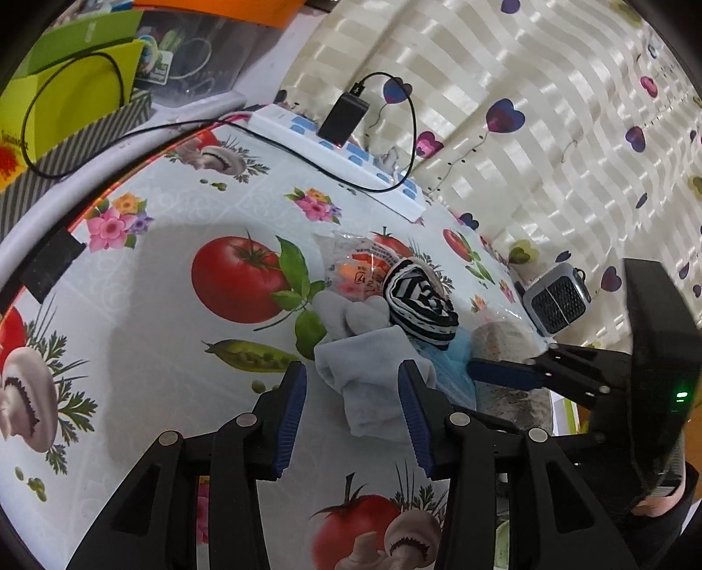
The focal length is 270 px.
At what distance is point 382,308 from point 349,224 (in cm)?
12.6

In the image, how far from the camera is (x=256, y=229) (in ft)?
0.633

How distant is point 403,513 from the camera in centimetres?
13.0

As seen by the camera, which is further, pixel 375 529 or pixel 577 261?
pixel 577 261

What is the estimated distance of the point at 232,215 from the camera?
18.7cm

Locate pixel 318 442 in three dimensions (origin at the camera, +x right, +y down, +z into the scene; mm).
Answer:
(-18, 80, 135)

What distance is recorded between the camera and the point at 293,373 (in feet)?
0.349

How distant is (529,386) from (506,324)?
0.259ft

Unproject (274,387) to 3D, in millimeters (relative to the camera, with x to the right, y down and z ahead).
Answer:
(-42, 49, 140)

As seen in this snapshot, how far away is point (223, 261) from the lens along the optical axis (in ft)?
0.535

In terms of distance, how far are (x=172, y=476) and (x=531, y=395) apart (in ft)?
0.758

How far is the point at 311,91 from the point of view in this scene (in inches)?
13.62

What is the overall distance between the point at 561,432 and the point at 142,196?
1.925 feet

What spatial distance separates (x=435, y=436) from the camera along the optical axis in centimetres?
7.2

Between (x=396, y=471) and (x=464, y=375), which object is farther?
(x=464, y=375)

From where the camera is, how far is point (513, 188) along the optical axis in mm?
391

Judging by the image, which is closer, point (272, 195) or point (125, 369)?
point (125, 369)
